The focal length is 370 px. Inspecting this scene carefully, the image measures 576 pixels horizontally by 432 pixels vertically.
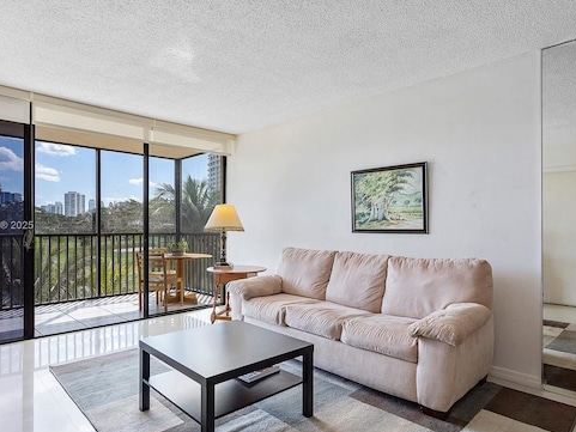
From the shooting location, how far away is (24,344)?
3.37 meters

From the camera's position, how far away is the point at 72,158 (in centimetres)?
517

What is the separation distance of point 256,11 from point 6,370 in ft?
10.6

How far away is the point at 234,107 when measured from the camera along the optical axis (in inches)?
160

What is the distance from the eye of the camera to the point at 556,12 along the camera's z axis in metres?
2.37

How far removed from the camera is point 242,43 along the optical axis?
2.64 metres

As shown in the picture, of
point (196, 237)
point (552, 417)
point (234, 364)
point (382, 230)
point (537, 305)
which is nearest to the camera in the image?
point (234, 364)

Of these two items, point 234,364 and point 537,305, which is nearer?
point 234,364

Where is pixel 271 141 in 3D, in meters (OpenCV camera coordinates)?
(-0.23, -0.97, 4.85)

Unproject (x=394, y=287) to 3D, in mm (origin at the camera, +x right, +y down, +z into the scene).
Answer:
(877, 600, 3118)

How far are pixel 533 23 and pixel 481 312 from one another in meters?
1.89

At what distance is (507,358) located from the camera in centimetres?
292

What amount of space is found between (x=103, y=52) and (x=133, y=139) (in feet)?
5.73

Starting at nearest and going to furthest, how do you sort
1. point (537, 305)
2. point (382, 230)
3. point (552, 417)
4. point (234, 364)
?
point (234, 364) < point (552, 417) < point (537, 305) < point (382, 230)

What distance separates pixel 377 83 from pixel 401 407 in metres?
2.65

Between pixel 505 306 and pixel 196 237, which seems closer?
pixel 505 306

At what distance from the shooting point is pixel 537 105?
2850mm

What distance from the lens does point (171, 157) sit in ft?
18.4

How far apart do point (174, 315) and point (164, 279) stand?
561 millimetres

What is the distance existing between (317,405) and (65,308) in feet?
13.7

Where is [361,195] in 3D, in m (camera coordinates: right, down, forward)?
(0.73, -0.20, 3.80)

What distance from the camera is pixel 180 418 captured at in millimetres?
2168
